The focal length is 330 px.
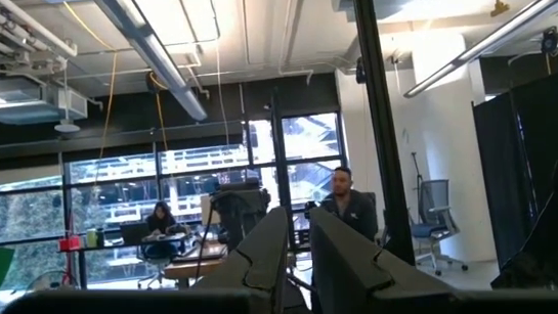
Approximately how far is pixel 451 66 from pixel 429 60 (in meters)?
0.388

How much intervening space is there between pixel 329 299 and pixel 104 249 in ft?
14.058

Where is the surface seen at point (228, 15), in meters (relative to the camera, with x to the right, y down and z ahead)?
(-0.522, -1.464, 3.458)

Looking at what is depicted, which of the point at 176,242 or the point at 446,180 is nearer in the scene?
the point at 176,242

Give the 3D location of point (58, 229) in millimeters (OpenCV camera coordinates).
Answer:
(-2890, 954, 4210)

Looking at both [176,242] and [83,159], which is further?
[83,159]

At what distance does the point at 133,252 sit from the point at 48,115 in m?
2.203

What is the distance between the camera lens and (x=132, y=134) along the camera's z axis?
4524 millimetres

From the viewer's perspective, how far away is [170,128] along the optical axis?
15.061 ft

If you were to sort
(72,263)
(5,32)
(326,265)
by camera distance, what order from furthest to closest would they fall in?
(72,263)
(5,32)
(326,265)

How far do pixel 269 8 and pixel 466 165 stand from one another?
2709mm

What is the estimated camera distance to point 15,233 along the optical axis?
418.9 cm

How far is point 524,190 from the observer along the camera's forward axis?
242.1cm

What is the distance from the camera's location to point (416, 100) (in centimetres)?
430.8

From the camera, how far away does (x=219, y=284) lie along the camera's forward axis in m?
0.058

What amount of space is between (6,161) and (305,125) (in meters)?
4.138

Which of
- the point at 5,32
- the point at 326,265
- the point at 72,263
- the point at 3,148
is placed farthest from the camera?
the point at 3,148

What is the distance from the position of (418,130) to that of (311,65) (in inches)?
65.12

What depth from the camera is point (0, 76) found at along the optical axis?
364.1cm

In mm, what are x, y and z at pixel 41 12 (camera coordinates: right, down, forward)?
(-2273, -1382, 3116)

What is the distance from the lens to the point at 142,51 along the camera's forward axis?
246.2 centimetres

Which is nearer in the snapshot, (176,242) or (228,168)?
(176,242)

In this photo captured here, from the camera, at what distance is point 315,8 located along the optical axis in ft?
11.630
